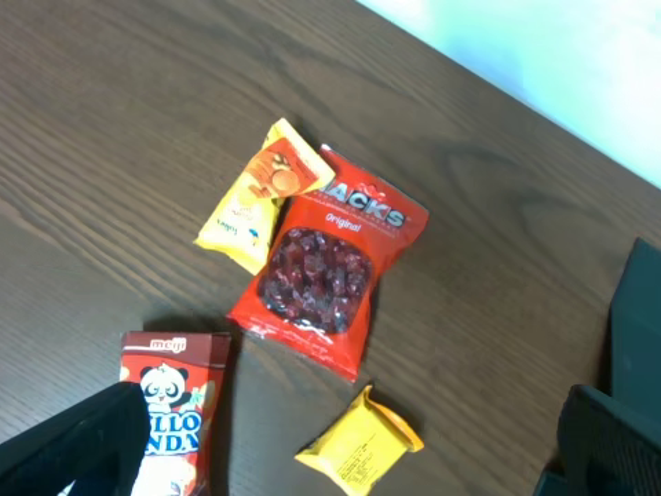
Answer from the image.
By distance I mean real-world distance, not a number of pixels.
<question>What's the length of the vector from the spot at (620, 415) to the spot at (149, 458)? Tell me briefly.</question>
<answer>It comes to 301 millimeters.</answer>
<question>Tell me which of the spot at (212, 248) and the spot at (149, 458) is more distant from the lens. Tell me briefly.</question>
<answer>I'd go with the spot at (212, 248).</answer>
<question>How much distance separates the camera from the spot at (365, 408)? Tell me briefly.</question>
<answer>The camera is 343 millimeters from the spot at (365, 408).</answer>
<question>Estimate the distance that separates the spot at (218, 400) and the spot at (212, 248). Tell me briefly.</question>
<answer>About 121 millimeters.</answer>
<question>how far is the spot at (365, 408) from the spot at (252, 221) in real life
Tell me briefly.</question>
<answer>That's roughly 171 millimeters.</answer>
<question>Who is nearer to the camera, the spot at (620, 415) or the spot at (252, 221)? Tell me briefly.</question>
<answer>The spot at (620, 415) is nearer the lens.</answer>
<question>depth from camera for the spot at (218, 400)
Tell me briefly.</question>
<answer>Somewhere near 354 millimeters.</answer>
